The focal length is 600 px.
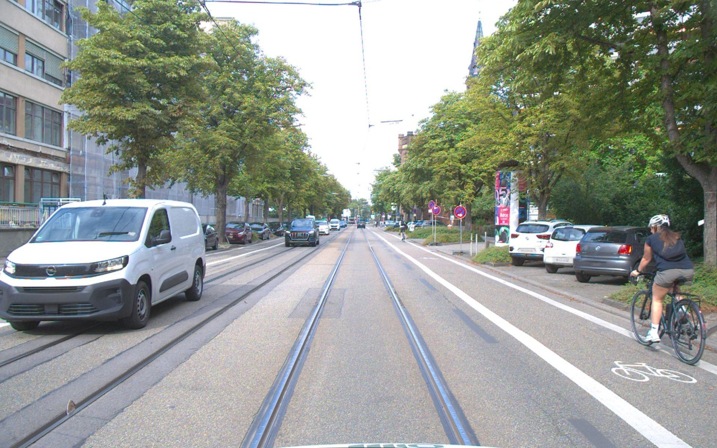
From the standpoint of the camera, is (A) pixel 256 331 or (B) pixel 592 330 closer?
(A) pixel 256 331

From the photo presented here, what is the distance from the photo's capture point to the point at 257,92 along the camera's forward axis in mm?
38299

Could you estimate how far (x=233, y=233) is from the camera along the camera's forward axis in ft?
135

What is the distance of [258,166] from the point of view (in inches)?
1847

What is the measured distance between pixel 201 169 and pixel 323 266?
59.4 ft

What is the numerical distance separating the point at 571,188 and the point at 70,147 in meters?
35.8

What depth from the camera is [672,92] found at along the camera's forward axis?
13891mm

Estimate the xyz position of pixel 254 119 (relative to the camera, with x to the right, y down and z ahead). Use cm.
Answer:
(-626, -546, 3433)

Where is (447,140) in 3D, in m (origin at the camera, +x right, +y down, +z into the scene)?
(6.12, -5.61, 44.55)

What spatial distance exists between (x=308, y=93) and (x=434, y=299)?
26.2 meters

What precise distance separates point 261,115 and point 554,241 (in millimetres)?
20436

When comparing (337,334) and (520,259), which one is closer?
(337,334)

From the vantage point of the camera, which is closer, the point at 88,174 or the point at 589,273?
the point at 589,273

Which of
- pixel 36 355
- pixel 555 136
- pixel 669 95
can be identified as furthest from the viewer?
pixel 555 136

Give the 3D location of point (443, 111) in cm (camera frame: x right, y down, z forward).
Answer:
(592, -778, 4507)

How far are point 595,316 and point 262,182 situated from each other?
48.3 metres

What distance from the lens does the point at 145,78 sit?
70.3ft

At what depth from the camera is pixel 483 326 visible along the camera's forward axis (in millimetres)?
8991

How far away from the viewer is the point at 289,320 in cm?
919

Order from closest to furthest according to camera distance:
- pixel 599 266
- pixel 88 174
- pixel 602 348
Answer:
pixel 602 348 < pixel 599 266 < pixel 88 174

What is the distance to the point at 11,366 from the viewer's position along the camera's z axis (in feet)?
20.6

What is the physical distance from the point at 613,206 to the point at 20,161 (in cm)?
3530

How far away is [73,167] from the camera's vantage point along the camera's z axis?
151 feet
